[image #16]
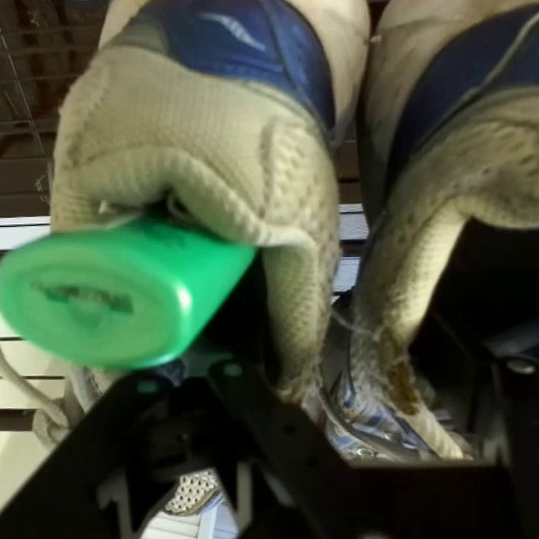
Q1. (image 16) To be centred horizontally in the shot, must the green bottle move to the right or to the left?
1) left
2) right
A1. 2

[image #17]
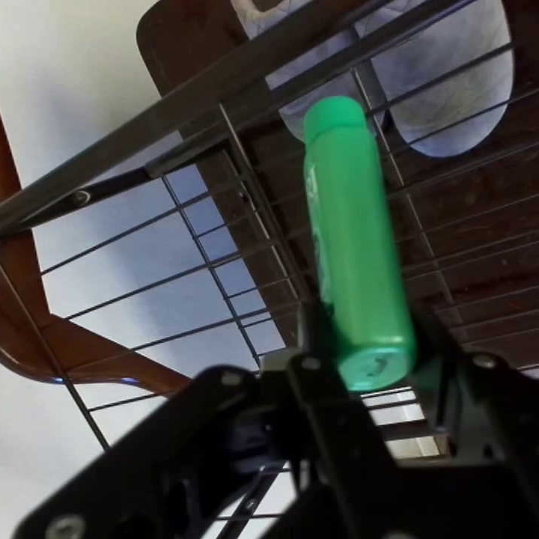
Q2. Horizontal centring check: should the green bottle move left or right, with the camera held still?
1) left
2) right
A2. 1

